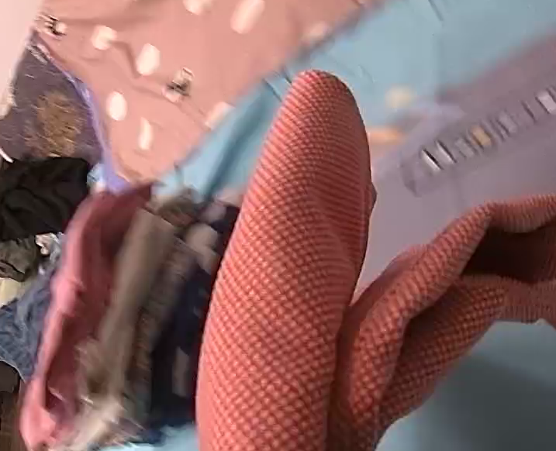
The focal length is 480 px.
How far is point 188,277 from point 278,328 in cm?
40.7

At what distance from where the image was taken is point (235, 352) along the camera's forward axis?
0.071 meters

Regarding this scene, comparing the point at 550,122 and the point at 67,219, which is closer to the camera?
the point at 550,122

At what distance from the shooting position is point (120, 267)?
0.441 m

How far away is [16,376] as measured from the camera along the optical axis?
3.910 meters

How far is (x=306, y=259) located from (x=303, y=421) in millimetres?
26

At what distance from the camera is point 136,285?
43.2 cm

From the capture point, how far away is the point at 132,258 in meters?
0.447

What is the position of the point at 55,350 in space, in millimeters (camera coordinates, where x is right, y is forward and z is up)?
(-192, 369, -101)

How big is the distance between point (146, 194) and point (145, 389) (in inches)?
8.19

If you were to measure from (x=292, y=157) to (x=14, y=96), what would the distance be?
4.955ft

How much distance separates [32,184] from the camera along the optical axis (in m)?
1.250

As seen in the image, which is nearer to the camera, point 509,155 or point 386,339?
point 386,339

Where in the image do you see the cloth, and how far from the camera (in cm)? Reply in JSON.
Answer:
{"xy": [289, 319], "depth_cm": 7.2}

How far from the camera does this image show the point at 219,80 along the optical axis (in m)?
0.751

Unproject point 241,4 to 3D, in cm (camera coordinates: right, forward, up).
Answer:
(-5.8, 73.1, 37.0)

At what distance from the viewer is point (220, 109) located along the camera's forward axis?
2.420 ft

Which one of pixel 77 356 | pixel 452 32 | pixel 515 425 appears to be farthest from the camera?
pixel 452 32
